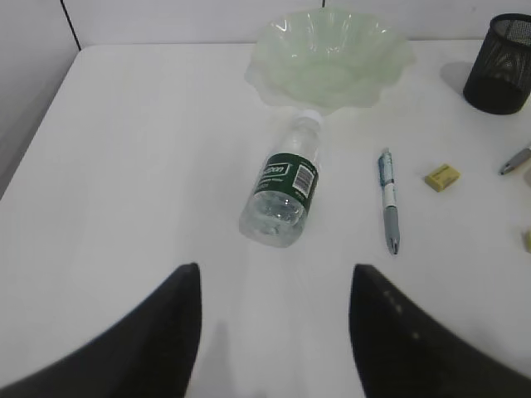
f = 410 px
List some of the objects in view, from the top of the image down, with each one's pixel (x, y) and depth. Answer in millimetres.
1. pale green bowl: [326, 60], 622 mm
2. black mesh pen holder: [499, 81], 510 mm
3. gray pen: [523, 155], 474 mm
4. gray pen: [385, 163], 467 mm
5. small yellow block: [442, 177], 450 mm
6. clear plastic bottle: [275, 213], 379 mm

